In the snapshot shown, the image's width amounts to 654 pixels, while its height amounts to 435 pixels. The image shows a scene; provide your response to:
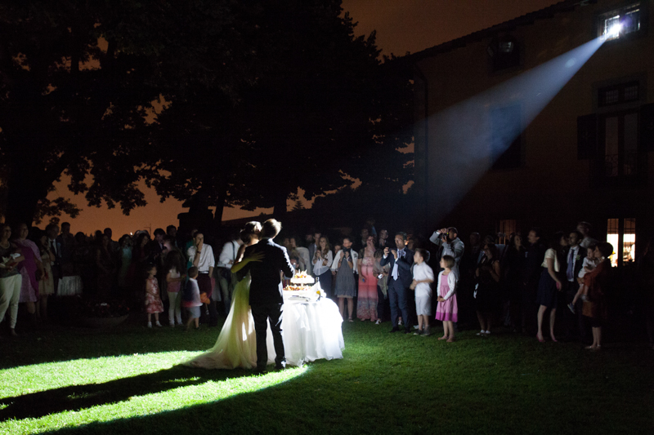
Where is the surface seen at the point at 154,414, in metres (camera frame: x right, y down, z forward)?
(-1.67, 1.90, 4.94)

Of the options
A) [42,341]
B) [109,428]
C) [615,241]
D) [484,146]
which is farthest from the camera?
[484,146]

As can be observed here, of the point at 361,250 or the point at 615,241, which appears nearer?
the point at 361,250

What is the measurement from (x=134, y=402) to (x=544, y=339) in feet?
22.7

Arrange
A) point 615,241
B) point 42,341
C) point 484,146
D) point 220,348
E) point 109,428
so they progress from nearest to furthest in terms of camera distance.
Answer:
point 109,428, point 220,348, point 42,341, point 615,241, point 484,146

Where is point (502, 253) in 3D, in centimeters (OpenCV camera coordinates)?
(354, 73, 1033)

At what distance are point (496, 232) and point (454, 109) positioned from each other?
4.59 m

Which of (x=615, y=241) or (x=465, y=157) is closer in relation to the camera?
(x=615, y=241)

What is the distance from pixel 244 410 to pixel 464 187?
14337mm

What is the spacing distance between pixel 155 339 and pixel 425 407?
220 inches

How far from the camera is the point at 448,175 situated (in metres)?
18.4

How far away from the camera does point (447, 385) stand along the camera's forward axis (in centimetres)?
615

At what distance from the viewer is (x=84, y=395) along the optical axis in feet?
18.5

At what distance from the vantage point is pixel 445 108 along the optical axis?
18.4 m

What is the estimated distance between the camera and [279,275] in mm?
6797

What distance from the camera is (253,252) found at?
21.9 ft

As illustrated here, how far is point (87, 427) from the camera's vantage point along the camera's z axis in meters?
4.59

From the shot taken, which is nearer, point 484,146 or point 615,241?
point 615,241

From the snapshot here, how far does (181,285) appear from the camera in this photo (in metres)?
11.0

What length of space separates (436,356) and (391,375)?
1.43 meters

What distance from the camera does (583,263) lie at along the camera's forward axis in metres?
8.54

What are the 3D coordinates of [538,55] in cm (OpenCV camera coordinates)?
(662, -510, 1602)

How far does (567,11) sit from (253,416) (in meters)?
15.3
